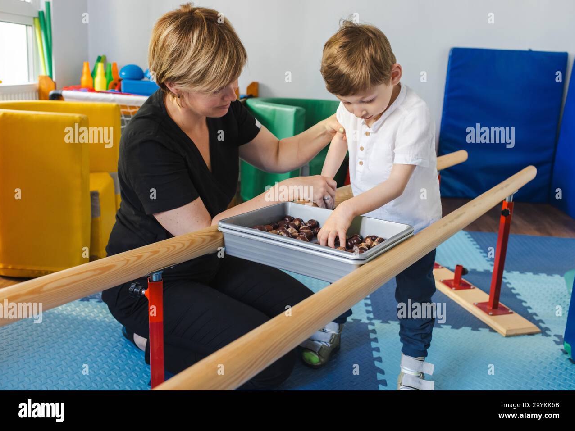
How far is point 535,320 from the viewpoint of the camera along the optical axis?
230cm

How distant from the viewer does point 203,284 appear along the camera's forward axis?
1.60 m

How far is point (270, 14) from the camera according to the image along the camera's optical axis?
407 cm

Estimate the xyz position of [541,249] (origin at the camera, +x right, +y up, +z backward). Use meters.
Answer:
(1.49, -0.20, -3.13)

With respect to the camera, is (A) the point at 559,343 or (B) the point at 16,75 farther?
(B) the point at 16,75

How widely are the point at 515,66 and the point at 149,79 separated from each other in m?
2.66

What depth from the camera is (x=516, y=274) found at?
2.78 m

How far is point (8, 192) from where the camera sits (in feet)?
7.87

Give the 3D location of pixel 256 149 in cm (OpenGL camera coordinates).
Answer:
(-11, 22, -181)

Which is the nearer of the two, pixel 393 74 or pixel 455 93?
pixel 393 74

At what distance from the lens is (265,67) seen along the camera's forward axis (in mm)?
4188

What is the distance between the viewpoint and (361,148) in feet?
5.25

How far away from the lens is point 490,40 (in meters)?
4.01

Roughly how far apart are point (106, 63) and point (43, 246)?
6.87 feet

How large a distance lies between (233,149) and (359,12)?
2.73 metres

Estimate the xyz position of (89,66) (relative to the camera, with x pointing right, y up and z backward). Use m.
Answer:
(-1.50, 1.13, -4.05)

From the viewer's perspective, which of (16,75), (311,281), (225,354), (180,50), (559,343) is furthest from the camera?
(16,75)

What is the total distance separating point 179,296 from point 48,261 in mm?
1244

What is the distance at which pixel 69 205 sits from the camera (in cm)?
244

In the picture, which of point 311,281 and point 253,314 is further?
point 311,281

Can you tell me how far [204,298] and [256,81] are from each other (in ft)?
9.85

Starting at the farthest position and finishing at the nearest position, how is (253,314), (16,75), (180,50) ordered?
1. (16,75)
2. (253,314)
3. (180,50)

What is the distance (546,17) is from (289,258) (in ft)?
12.4
